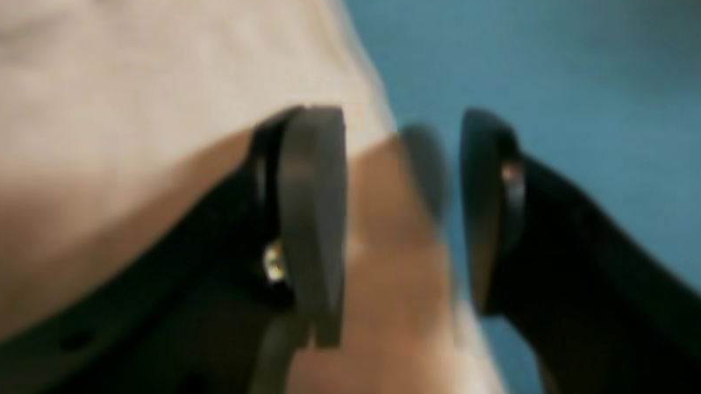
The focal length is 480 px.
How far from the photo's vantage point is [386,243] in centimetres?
12.7

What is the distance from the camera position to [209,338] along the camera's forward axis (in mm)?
76

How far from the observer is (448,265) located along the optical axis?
4.90 inches

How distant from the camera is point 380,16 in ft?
0.40

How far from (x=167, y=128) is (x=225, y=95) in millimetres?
19

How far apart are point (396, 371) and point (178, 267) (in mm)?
76

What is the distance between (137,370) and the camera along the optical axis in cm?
6.1

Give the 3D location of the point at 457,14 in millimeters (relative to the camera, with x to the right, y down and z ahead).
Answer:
(28, -47, 119)

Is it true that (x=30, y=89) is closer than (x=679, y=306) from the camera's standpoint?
No

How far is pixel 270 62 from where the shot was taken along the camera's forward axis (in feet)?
0.42

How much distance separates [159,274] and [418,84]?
0.256 feet

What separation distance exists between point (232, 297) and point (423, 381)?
2.70 inches

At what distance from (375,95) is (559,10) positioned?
0.05m

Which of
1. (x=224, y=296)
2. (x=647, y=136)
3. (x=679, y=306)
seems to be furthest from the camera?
(x=647, y=136)

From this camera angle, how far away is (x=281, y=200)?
0.287ft

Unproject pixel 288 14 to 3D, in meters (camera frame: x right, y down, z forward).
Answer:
(-0.016, -0.048, 0.126)

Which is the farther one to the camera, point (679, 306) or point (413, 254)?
point (413, 254)

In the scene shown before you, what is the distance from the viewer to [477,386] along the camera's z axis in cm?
12.6

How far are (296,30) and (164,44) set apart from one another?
0.04 meters

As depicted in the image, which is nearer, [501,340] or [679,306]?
[679,306]

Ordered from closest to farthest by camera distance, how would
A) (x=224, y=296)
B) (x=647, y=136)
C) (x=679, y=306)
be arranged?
(x=679, y=306) < (x=224, y=296) < (x=647, y=136)

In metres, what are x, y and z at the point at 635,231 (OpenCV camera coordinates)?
(0.073, 0.009, 0.116)

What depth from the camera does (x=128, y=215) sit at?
5.51 inches
